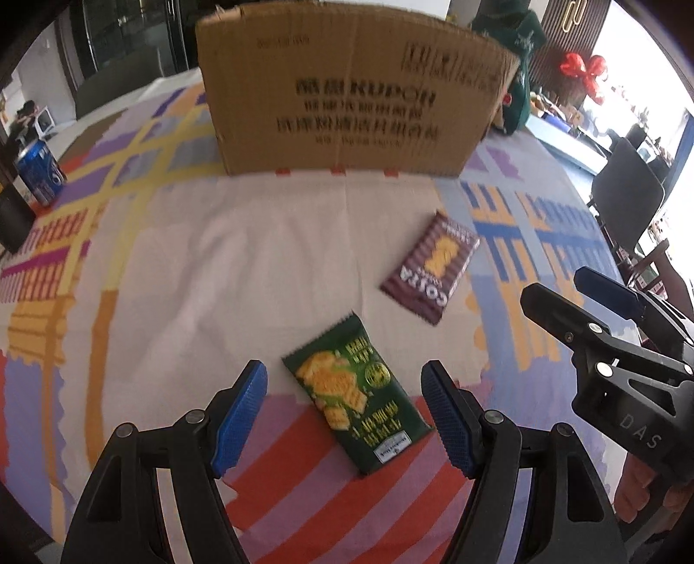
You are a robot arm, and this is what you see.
* **distance from the spot at pixel column 375, row 281 to the green packet at column 358, row 398:** 3.1 in
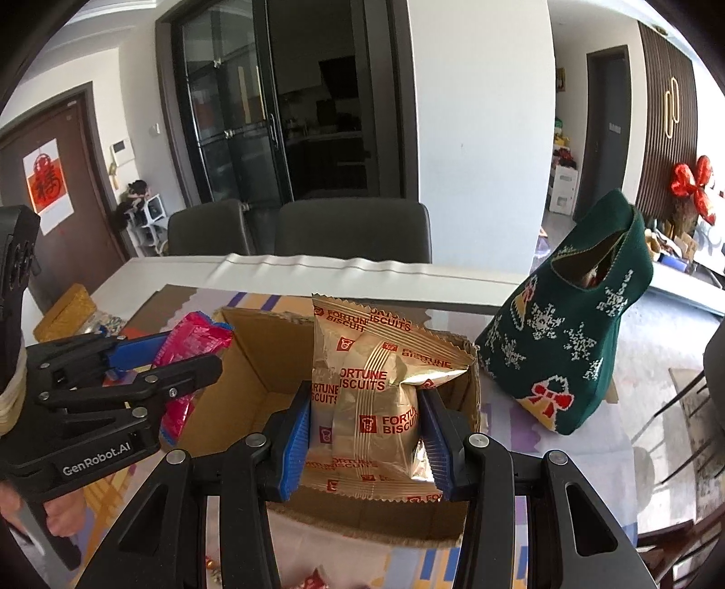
* **distance from the spot at pixel column 296, row 333 to the cardboard box at column 254, row 358:** 3.4 in
